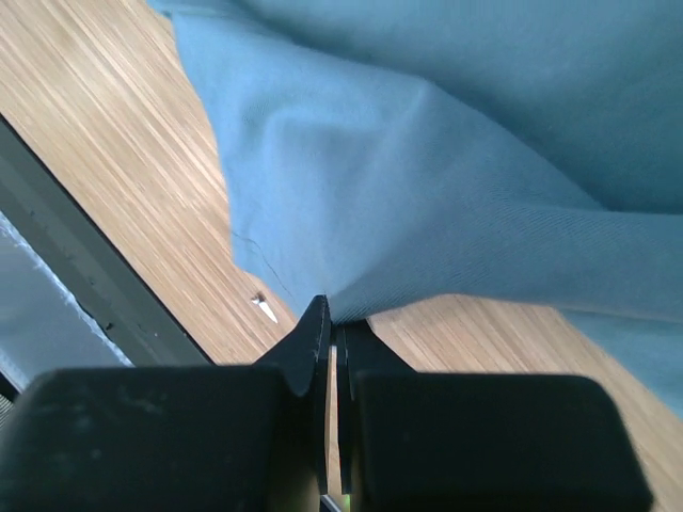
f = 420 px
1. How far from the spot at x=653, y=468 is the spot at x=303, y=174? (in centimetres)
approx. 18.4 centimetres
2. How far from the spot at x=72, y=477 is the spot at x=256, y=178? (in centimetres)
approx. 17.3 centimetres
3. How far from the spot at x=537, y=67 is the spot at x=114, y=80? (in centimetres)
approx. 20.8 centimetres
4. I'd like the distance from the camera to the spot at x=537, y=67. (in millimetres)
approx. 124 millimetres
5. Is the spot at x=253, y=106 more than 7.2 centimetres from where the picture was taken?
yes
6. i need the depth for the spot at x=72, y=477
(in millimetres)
approx. 29 millimetres
